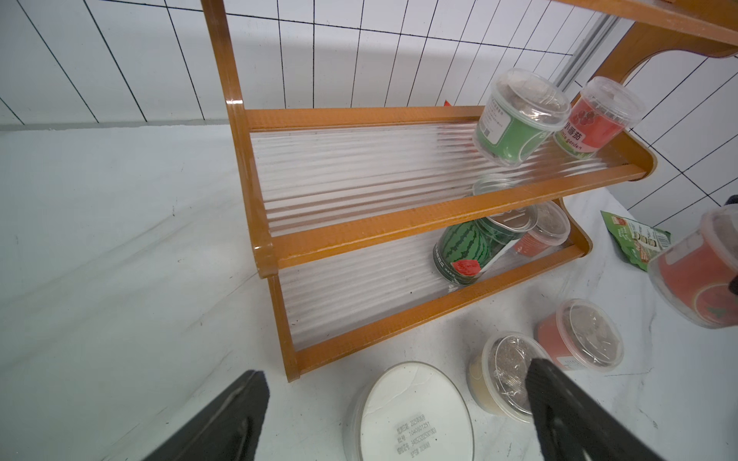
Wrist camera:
Operator: left or right to line up w/ the red cup at (x=599, y=120)?
Robot: right
Operator: left or right to line up w/ the green cup at (x=519, y=115)?
Robot: right
Operator: left or right to line up w/ the yellow cup at (x=504, y=378)?
Robot: right
Operator: left or right to line up w/ the can at (x=467, y=252)?
Robot: right
Operator: left or right to line up w/ the low cup at (x=547, y=235)?
Robot: right
